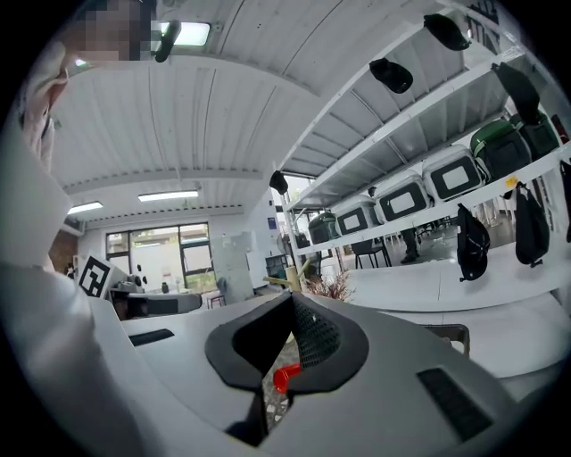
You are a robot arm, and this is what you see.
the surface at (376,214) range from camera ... 0.763 metres
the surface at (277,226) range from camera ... 4.788 metres
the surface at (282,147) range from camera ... 2.173 metres
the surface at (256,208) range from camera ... 4.526 metres
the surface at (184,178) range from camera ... 1.964 metres
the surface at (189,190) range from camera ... 2.181 metres
